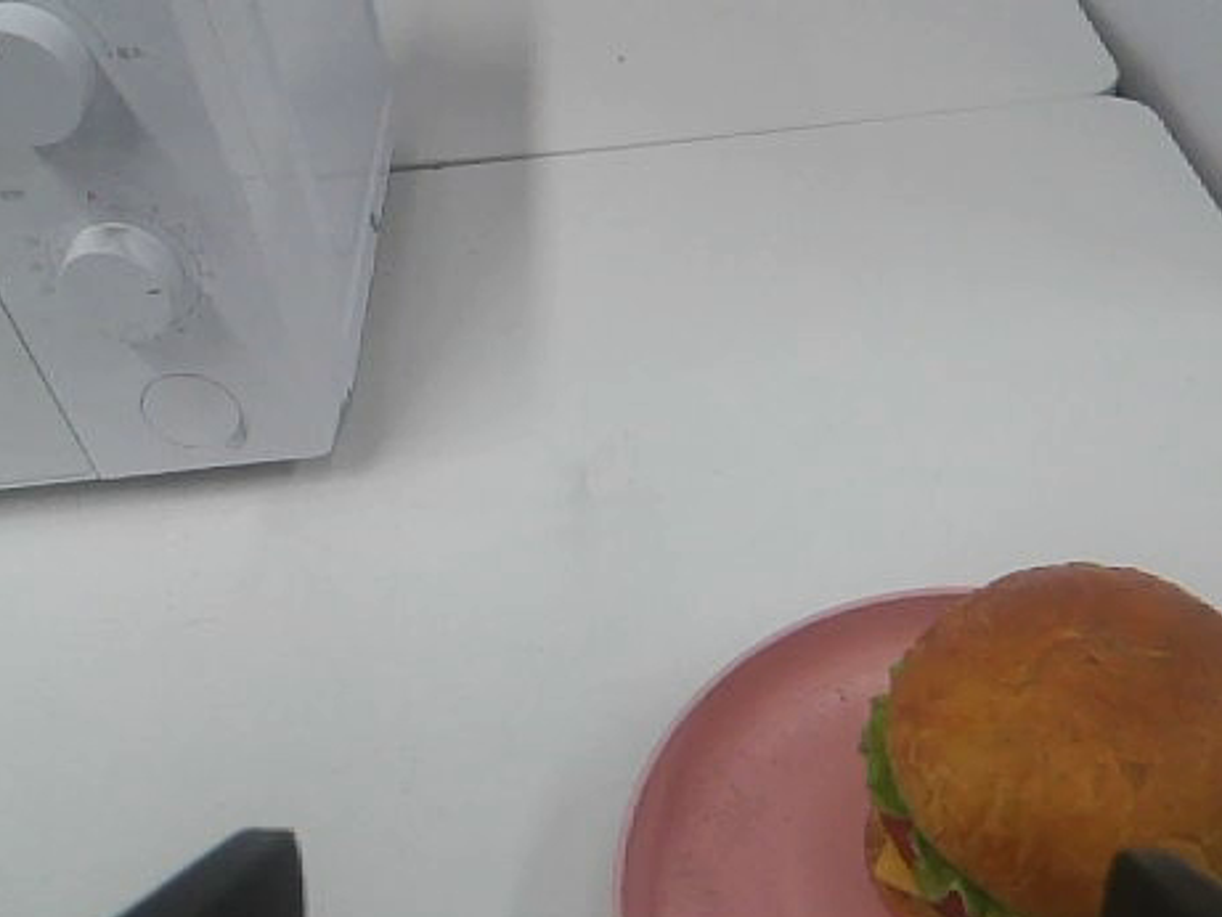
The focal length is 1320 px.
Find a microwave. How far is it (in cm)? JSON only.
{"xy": [125, 192], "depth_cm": 43.4}
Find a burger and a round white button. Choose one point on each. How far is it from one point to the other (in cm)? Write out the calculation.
Burger: at (1080, 714), depth ≈ 31.0 cm
Round white button: at (120, 276), depth ≈ 44.1 cm
Difference in the image plane ≈ 31.1 cm
Depth difference = 44.1 - 31.0 = 13.1 cm
Total distance = sqrt(difference in the image plane^2 + depth difference^2) = sqrt(31.1^2 + 13.1^2) = 33.7 cm
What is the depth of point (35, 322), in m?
0.47
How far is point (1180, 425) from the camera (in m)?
0.51
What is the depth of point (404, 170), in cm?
70.6
